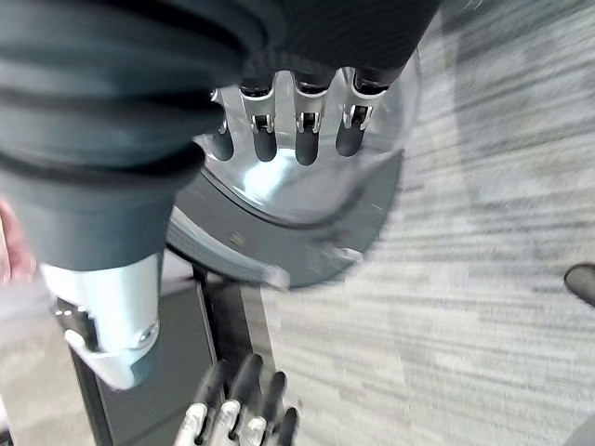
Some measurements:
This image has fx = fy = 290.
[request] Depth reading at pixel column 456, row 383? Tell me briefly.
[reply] Maybe 67.2 centimetres.
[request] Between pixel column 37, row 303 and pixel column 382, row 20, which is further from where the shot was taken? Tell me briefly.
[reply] Pixel column 37, row 303, I'd say.
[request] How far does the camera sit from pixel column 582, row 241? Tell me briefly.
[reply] 47.7 centimetres or so.
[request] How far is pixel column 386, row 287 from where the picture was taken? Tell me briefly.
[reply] Around 76.4 centimetres.
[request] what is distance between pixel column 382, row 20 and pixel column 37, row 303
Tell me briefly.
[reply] 128.6 centimetres
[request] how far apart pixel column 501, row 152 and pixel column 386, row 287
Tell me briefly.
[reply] Just about 38.7 centimetres.
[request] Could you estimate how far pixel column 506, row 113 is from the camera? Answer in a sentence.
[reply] Its depth is about 52.1 centimetres.
